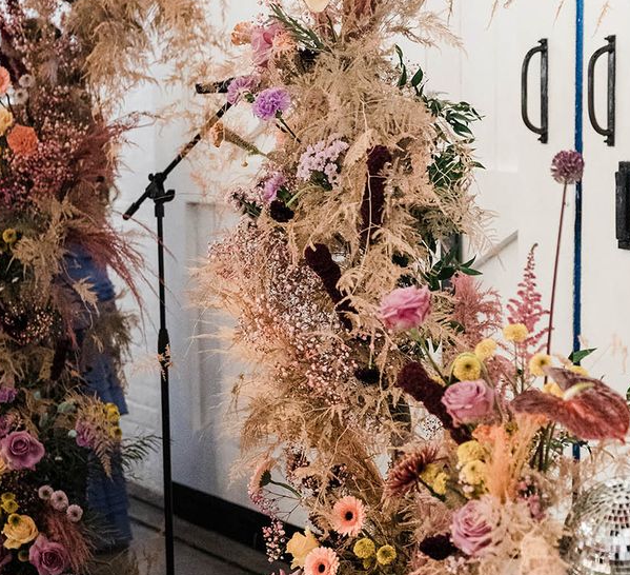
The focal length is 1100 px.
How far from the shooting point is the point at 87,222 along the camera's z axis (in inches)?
99.9

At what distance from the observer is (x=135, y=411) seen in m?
3.96

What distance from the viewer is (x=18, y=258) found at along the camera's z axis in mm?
2503

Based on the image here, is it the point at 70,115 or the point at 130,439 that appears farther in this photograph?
the point at 130,439

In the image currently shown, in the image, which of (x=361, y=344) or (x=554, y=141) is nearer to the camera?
(x=361, y=344)

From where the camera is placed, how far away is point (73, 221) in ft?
8.24

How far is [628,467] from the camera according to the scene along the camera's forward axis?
59.5 inches

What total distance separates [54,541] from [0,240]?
71 centimetres

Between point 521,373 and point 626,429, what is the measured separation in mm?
209

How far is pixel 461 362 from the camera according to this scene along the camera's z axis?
1.43 meters

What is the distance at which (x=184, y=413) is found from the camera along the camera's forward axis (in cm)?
372

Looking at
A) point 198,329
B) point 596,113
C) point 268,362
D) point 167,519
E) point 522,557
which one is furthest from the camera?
point 198,329

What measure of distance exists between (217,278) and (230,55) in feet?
1.56

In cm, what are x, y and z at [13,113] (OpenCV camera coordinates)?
(-71, -41, 256)

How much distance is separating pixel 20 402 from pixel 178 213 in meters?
1.19

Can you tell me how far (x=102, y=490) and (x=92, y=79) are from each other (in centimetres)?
138

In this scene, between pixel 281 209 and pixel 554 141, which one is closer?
pixel 281 209

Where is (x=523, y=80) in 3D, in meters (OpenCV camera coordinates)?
(0.45, -0.45, 2.37)

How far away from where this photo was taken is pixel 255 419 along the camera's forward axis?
188 centimetres

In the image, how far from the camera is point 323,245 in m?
1.69

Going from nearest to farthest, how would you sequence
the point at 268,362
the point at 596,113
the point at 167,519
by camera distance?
1. the point at 268,362
2. the point at 596,113
3. the point at 167,519

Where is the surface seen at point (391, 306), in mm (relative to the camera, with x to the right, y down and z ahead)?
(102, 26, 1457)

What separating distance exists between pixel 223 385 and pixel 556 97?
1521mm
